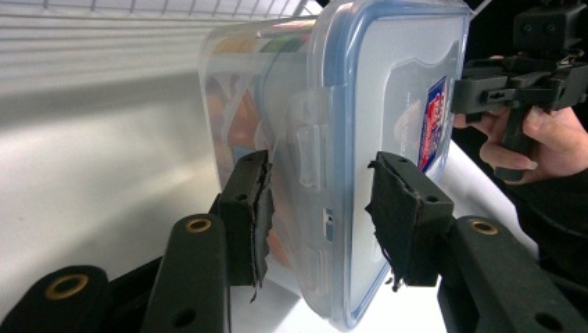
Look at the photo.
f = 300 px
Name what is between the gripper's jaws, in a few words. A clear lidded plastic container
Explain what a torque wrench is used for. A torque wrench is used to tighten a bolt or nut to a specific torque.
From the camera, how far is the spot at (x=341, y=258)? 10.0 centimeters.
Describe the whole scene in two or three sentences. A clear plastic container with a pale blue rim and colorful contents is seen between two dark gripper jaws, against a smooth white interior with a white wire rack at the top. On the right, a person's hand holds a black device with another gripper-like part near the container's lid. The area behind the hand is dark.
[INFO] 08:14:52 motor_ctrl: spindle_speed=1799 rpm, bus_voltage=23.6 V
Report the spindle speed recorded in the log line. The spindle speed recorded is 1799 rpm.
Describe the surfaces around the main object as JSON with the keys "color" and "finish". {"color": "white", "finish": "smooth"}
